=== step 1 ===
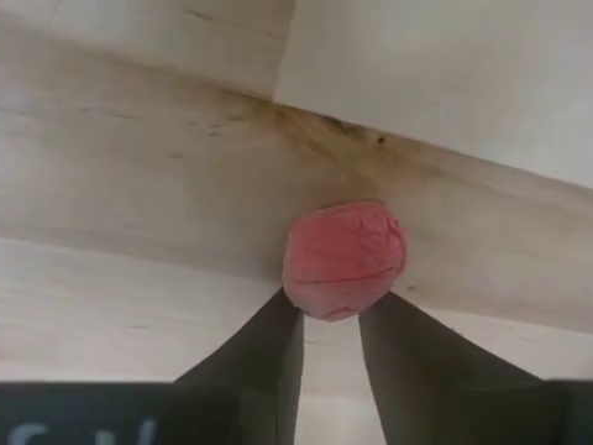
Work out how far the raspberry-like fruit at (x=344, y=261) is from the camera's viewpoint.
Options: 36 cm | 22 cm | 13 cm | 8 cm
8 cm
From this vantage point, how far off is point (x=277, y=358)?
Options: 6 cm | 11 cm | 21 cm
6 cm
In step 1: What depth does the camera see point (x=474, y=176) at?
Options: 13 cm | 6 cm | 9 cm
9 cm
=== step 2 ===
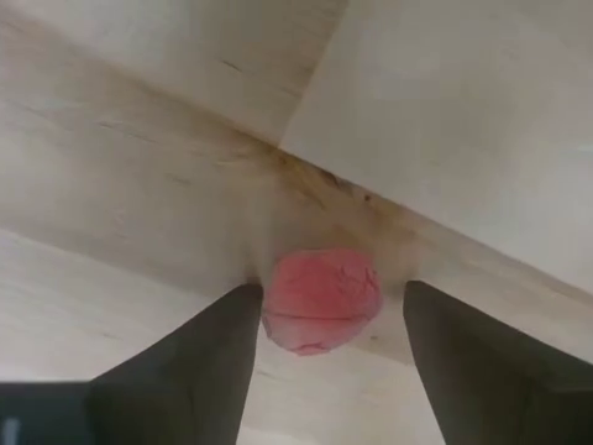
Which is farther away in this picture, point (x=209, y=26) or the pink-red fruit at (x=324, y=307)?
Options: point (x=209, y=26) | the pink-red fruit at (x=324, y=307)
the pink-red fruit at (x=324, y=307)
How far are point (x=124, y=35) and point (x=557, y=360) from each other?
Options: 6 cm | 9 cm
9 cm
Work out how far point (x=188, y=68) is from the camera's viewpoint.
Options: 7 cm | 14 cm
7 cm
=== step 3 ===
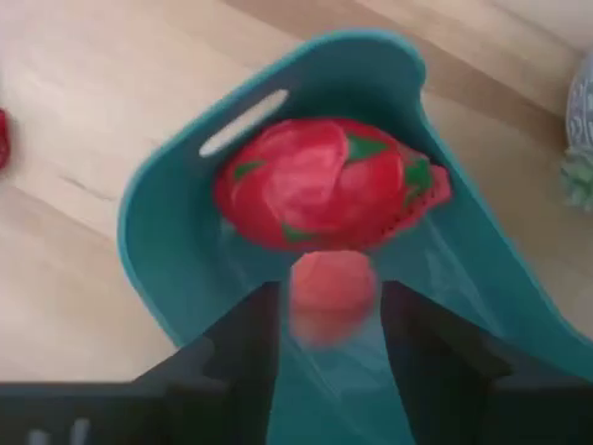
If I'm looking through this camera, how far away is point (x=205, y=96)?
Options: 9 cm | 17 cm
17 cm
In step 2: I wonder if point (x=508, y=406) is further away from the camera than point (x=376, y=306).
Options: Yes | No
No
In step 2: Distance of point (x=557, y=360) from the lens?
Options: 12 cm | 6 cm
6 cm
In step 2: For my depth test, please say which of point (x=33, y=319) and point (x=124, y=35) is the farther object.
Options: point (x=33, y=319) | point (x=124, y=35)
point (x=33, y=319)
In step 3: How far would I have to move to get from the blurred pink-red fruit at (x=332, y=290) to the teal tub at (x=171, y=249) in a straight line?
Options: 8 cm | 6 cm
6 cm
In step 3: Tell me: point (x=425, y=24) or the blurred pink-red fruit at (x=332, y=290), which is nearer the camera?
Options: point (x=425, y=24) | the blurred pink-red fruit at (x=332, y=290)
the blurred pink-red fruit at (x=332, y=290)
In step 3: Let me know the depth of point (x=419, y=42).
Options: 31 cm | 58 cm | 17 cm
17 cm
